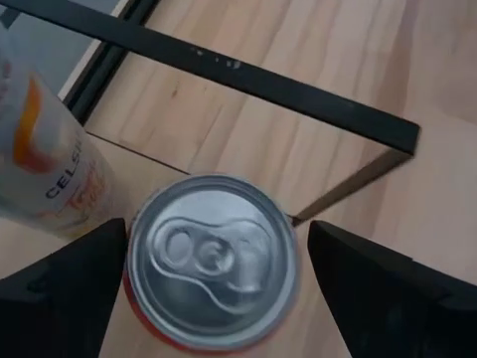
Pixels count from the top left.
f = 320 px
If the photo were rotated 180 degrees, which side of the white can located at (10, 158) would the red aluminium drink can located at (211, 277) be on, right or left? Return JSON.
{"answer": "left"}
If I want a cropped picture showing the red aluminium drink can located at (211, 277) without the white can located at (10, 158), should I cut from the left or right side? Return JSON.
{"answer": "left"}
